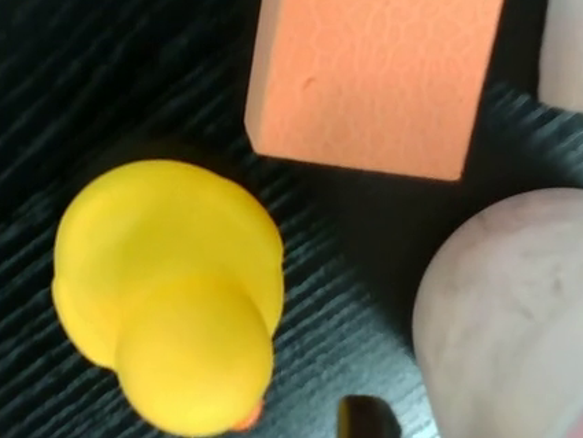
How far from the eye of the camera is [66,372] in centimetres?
22.1

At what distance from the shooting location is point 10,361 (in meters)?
0.218

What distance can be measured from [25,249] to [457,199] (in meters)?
0.114

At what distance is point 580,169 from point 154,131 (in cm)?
11.3

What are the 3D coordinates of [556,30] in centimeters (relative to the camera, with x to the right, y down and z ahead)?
(6.4, -4.6, 21.0)

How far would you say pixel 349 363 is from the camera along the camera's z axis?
23.1 cm

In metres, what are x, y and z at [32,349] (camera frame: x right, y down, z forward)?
(-0.069, 0.035, 0.218)

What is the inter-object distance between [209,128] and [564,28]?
0.089m

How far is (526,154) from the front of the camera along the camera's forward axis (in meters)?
0.225

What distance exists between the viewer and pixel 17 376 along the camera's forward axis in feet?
0.719

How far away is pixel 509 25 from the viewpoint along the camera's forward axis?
0.715 feet

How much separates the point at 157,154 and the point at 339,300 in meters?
0.063

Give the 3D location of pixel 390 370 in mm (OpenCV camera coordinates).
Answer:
(27, 42, 233)

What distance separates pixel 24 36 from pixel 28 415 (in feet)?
0.326

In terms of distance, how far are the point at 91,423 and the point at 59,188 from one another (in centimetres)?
6.5

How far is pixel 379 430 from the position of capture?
0.332ft

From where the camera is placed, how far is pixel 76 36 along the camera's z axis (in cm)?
20.3

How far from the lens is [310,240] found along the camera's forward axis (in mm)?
222
